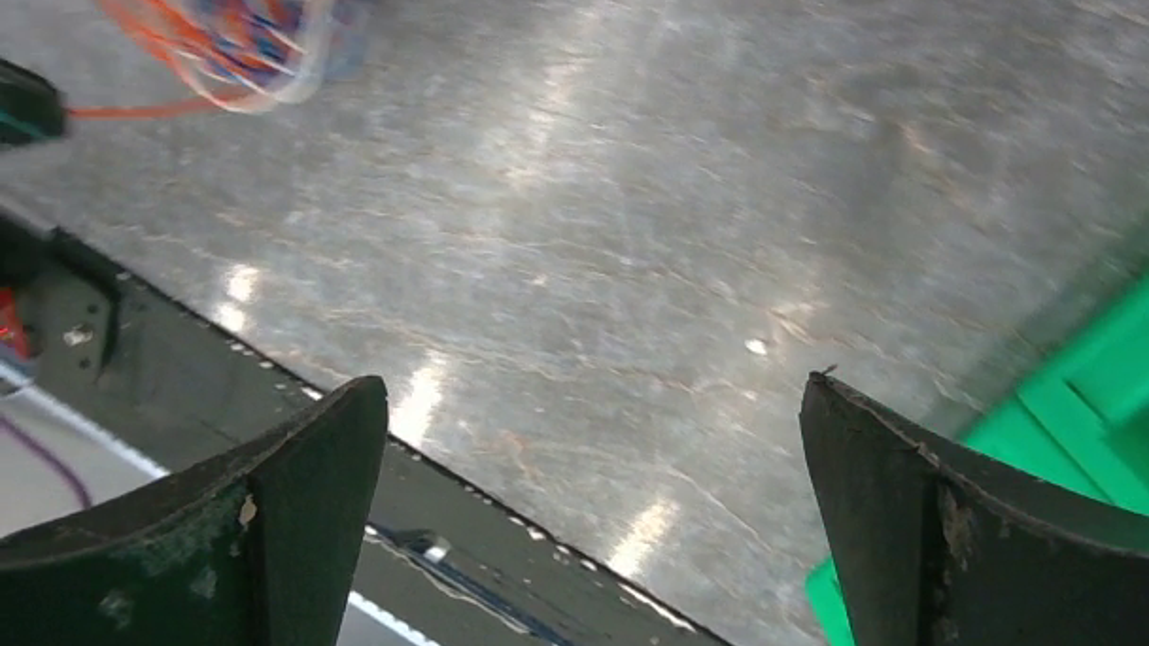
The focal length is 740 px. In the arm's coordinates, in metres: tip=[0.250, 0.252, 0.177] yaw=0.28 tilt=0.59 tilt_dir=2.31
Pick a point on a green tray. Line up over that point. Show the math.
Green tray: at (1106, 424)
Spot straight below the gripper: (708, 211)
Error right in the picture ≈ 0.139 m
Error up in the picture ≈ -0.052 m
Picture right, in the arm's axes = (cos(yaw), sin(yaw)) = (cos(0.28), sin(0.28)) = (0.961, 0.276)
Picture up, in the arm's axes = (-sin(yaw), cos(yaw)) = (-0.276, 0.961)
Move = error right × picture right + error up × picture up = 0.139 × (0.961, 0.276) + (-0.052) × (-0.276, 0.961) = (0.148, -0.012) m
Goal = tip + move = (0.250, 0.252) + (0.148, -0.012) = (0.398, 0.240) m
Distance to move = √(0.148² + (-0.012)²) = 0.148 m
Already lined up (within 0.02 m)? 0.148 ≥ 0.02, so no
